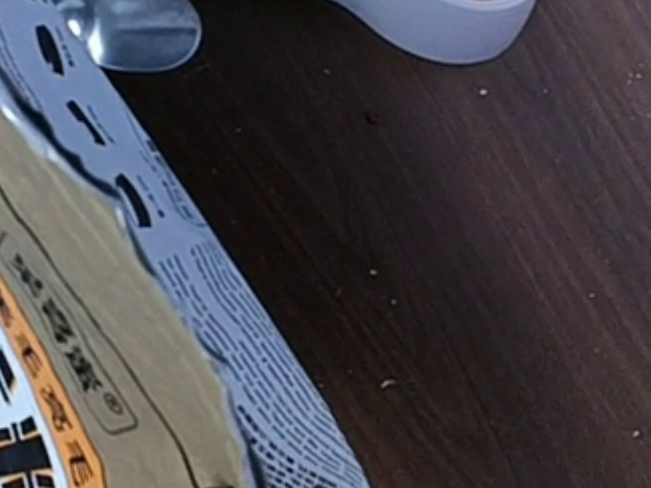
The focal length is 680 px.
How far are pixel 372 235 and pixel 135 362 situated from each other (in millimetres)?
323

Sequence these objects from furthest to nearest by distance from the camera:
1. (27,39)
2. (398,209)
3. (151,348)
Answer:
(398,209)
(27,39)
(151,348)

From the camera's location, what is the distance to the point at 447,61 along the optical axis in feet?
1.468

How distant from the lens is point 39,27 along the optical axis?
192 millimetres

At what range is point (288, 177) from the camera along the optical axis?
1.331 feet

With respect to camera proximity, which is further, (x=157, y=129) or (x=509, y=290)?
(x=509, y=290)

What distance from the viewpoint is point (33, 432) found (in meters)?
0.140

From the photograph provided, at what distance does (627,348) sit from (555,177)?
0.132 metres

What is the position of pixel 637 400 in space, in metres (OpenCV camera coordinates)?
(0.223, 0.116, 0.447)

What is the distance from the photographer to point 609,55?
49.6 centimetres

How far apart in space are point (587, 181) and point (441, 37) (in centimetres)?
15.0

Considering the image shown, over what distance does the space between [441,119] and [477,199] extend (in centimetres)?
5.8

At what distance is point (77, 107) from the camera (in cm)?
19.2

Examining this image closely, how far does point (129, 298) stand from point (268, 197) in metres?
0.312

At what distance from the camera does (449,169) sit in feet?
1.430

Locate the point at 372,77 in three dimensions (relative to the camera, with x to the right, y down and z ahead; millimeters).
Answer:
(31, -107, 433)

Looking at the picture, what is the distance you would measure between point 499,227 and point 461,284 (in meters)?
0.048

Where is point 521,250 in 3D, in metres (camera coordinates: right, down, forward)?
(0.129, 0.006, 0.441)

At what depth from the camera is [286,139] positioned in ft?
1.344

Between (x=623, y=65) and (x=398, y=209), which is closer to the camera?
(x=398, y=209)

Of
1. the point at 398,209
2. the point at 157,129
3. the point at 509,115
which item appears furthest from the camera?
the point at 509,115

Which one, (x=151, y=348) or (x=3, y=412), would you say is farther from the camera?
(x=3, y=412)

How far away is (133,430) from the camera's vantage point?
105 millimetres
